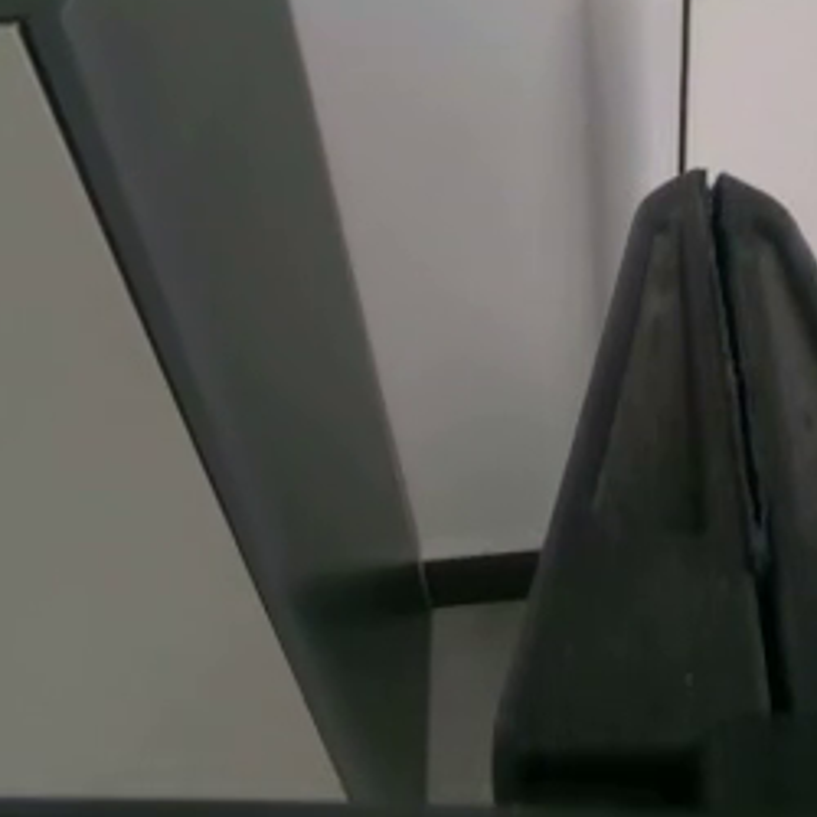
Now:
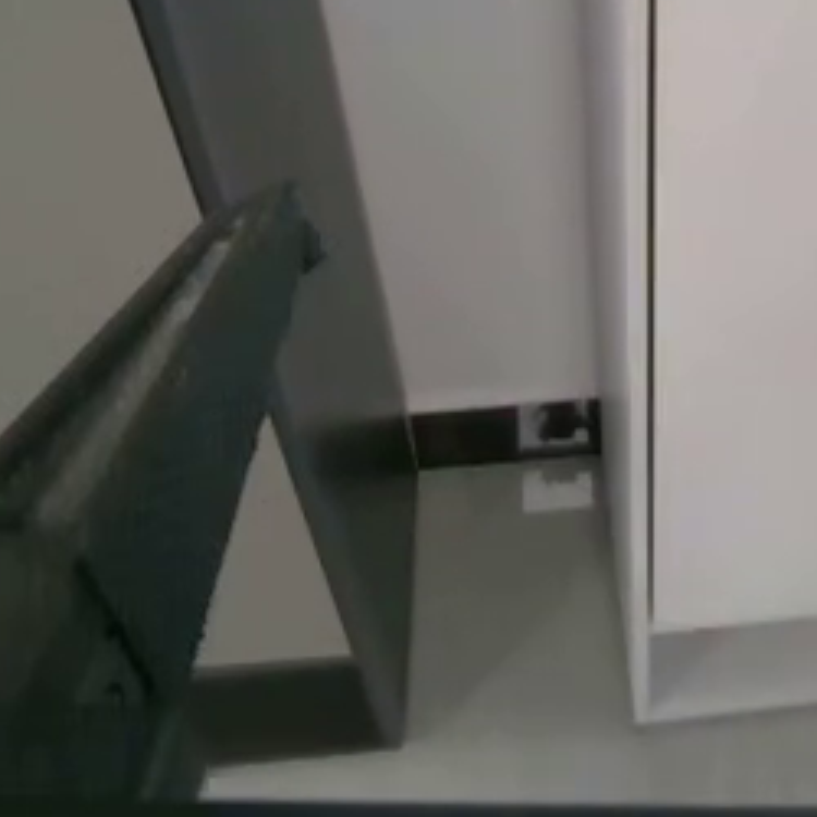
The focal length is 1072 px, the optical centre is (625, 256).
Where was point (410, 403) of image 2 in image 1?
[423, 550]
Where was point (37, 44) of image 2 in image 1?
[59, 400]
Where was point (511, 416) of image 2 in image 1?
[531, 561]
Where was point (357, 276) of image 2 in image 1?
[373, 460]
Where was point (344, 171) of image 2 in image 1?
[360, 367]
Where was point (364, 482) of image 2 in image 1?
[380, 671]
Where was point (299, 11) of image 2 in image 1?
[315, 242]
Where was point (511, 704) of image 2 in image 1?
out of view
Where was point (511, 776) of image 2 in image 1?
out of view
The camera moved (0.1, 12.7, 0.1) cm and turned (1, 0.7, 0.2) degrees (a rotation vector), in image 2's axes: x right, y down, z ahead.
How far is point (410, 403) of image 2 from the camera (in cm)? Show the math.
Same point in image 1: (423, 550)
Lens distortion: small
Corrected for the turn = (423, 550) rotated by (-1, -0.7, -0.2) degrees = (409, 572)
Shift in y = 572 - 403 = 169 px
Pixels from centre = 572 - 256 = 316 px
Depth = (focal length * move down - pixels from centre * move ahead) / shift = (1072 * 12.7 - 316 * 0.1) / 169 = (13614.4 - 31.6) / 169 = 13582.8 / 169 = 80.4 cm
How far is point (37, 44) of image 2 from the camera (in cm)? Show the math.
Same point in image 1: (59, 400)
Lens distortion: small
Corrected for the turn = (59, 400) rotated by (-1, -0.7, -0.2) degrees = (41, 422)
Shift in y = 422 - 44 = 378 px
Pixels from centre = 422 - 256 = 166 px
Depth = (focal length * move down - pixels from centre * move ahead) / shift = (1072 * 12.7 - 166 * 0.1) / 378 = (13614.4 - 16.6) / 378 = 13597.8 / 378 = 36.0 cm
